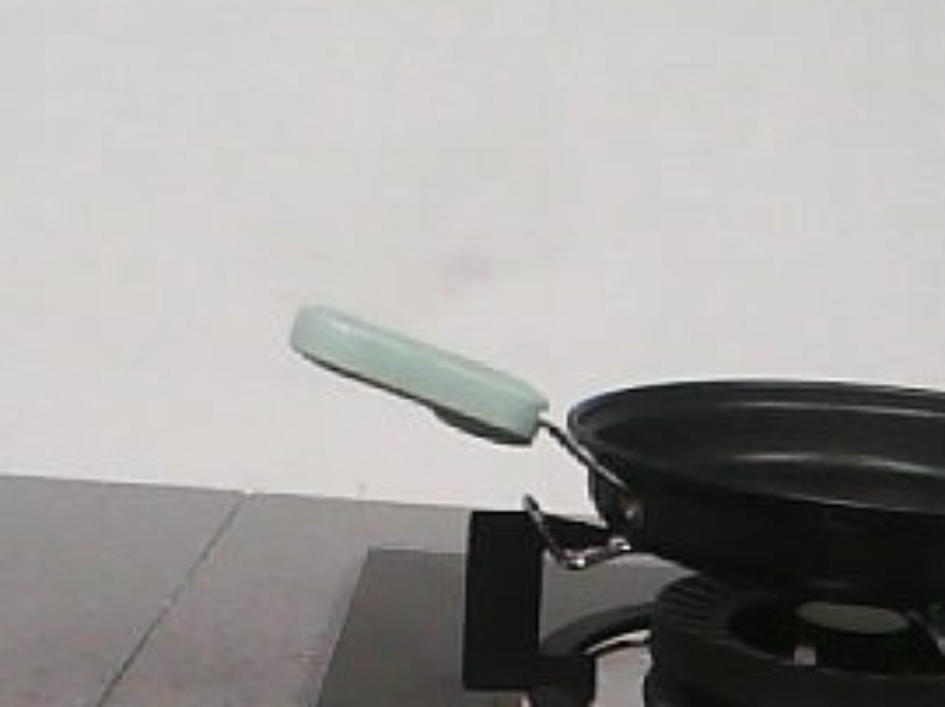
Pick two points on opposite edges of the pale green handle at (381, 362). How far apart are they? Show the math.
True size ≈ 6.4 cm
Opposite edges: (291, 328), (536, 422)
Size in pixels = √((536 − 291)² + (422 − 328)²) = 262 px
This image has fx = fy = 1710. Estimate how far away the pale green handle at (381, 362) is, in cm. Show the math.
Distance from the camera = focal length × true size / size in pixels = 1710 × 6.4 / 262 = 41.8 cm
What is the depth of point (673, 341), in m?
0.72
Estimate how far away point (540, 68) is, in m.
0.69
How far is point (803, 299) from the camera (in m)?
0.72
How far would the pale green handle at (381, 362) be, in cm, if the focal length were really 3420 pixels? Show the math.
Distance from the camera = focal length × true size / size in pixels = 3420 × 6.4 / 262 = 83.5 cm
